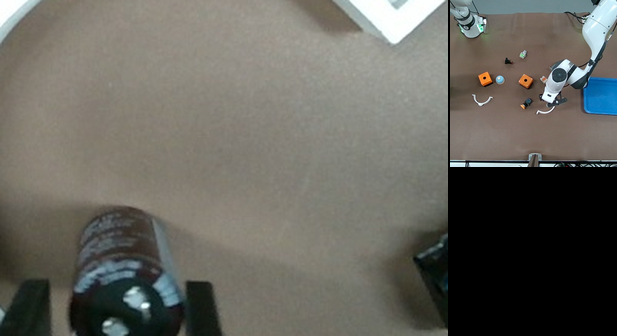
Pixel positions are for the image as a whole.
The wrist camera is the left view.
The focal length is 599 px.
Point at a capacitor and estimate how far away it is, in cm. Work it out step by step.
Pixel: (118, 267)
Endpoints: (73, 285), (179, 285)
Apparent size = 179 − 73 = 106 px
Physical size ≈ 2.6 cm
Depth = focal length × physical size / apparent size = 599 × 2.6 / 106 = 14.7 cm
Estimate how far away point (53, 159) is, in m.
0.19
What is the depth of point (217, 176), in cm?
19.4
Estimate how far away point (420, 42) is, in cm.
19.3
